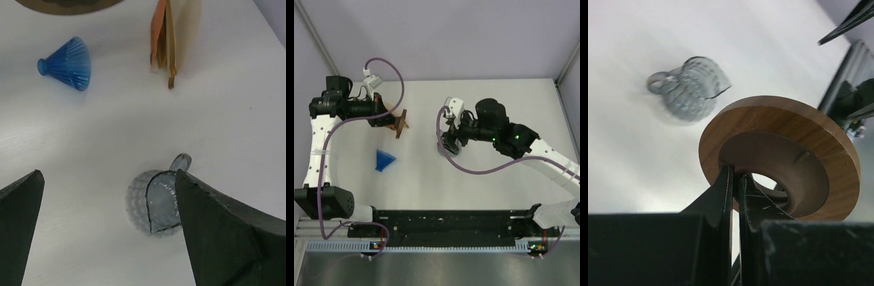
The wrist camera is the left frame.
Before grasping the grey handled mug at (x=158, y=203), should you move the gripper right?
yes
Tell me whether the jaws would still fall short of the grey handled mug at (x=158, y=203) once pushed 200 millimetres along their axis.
no
